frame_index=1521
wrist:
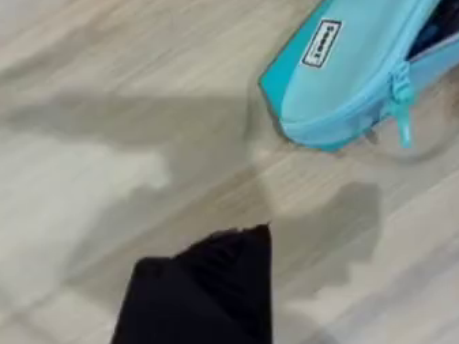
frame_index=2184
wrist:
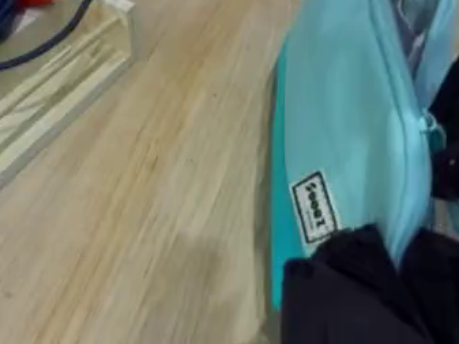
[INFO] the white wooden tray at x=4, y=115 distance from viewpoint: 28.9 centimetres.
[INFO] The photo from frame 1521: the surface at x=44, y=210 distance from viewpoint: 34.7 centimetres.
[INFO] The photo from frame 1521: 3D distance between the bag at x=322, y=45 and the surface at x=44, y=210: 21.5 centimetres.
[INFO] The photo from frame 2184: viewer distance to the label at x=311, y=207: 23.1 centimetres.
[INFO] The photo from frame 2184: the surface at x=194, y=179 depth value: 28.6 centimetres.
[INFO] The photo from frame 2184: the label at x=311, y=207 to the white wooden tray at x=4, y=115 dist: 17.9 centimetres.
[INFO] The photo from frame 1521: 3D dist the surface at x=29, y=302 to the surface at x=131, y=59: 18.0 centimetres.
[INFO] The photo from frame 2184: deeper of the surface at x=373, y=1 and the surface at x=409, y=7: The surface at x=409, y=7.
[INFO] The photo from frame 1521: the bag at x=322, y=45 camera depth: 32.4 centimetres.
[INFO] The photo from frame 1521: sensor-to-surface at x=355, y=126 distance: 32.7 centimetres.
